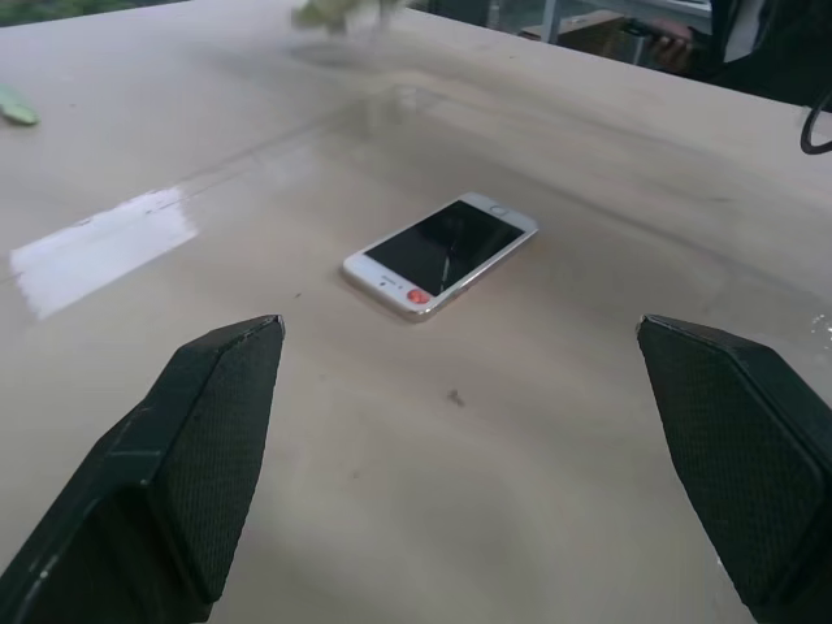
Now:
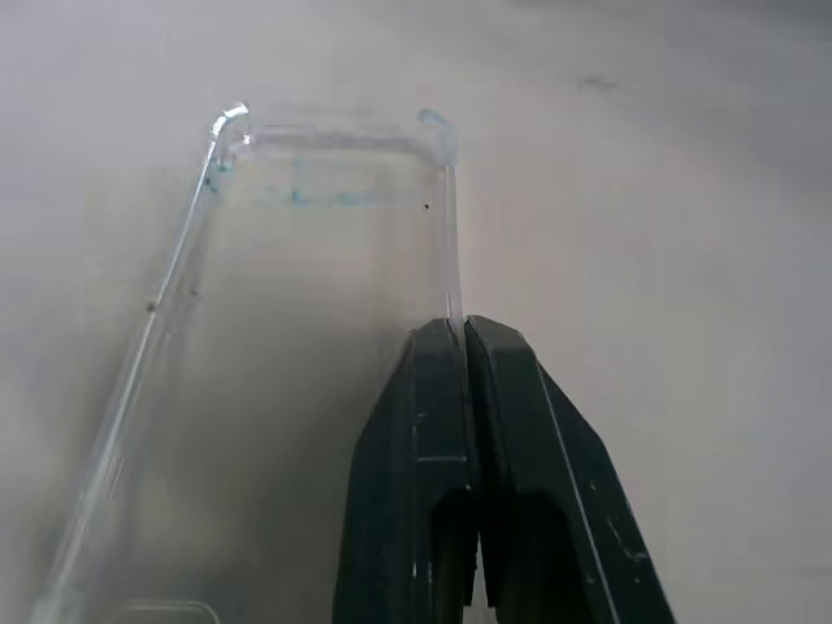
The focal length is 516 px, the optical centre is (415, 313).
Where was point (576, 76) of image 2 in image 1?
[436, 383]
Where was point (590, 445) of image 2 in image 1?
on the gripper
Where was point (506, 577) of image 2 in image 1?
on the gripper
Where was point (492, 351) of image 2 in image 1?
on the gripper
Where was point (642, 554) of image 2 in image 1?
on the gripper
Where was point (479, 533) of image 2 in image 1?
on the gripper
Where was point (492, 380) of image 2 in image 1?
on the gripper
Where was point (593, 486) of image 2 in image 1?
on the gripper
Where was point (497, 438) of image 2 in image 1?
on the gripper
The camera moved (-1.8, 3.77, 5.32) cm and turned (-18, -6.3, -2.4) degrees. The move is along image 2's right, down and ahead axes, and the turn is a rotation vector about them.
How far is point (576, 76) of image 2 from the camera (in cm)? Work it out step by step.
Same point in image 1: (436, 383)
Lens distortion: small
With the camera's turn undone = (436, 383) rotated by (18, 6.3, 2.4) degrees = (495, 221)
Shift in y = 221 − 76 = 145 px
Pixels from centre = 221 − 313 = -92 px
Depth = (focal length × move down − pixels from centre × move ahead) / shift = (516 × 3.77 − (-92) × 5.32) / 145 = (1945.32 − (-489.44)) / 145 = 2434.76 / 145 = 16.8 cm
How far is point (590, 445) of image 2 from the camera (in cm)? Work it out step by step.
Same point in image 1: it moves with the camera, so can't triangulate
Estimated depth ≈ 6.2 cm
